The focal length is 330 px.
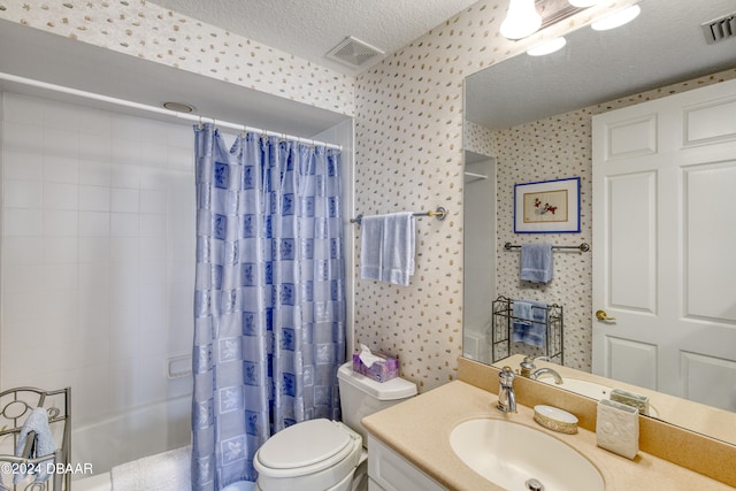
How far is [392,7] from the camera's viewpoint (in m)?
1.45

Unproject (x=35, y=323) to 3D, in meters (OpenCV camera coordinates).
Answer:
(-1.89, 0.44, 1.84)

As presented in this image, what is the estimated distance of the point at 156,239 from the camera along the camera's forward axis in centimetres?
219

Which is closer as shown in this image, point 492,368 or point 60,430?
point 492,368

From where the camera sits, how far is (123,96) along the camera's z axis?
1761mm

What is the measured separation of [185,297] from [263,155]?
46.8 inches

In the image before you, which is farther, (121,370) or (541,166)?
(121,370)

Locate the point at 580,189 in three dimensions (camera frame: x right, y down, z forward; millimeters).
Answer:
(749, -199, 1147)

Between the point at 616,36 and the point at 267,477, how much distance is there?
2069 millimetres

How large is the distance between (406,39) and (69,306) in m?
2.45

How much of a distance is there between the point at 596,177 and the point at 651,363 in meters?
0.61

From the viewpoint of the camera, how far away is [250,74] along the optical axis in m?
1.69

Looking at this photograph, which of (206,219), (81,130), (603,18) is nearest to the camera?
(603,18)

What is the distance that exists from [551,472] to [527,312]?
53 centimetres

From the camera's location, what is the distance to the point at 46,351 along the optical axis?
6.14 feet

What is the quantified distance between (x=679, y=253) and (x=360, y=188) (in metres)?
1.52

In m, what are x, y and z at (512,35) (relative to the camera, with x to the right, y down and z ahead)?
(0.52, -0.77, 1.18)

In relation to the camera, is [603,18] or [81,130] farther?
[81,130]

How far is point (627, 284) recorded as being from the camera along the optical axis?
105 cm

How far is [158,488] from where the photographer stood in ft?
5.62

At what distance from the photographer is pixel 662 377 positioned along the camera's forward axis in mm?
976

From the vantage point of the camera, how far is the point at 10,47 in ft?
4.36

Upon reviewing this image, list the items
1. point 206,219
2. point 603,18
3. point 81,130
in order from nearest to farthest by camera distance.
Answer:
point 603,18 < point 206,219 < point 81,130
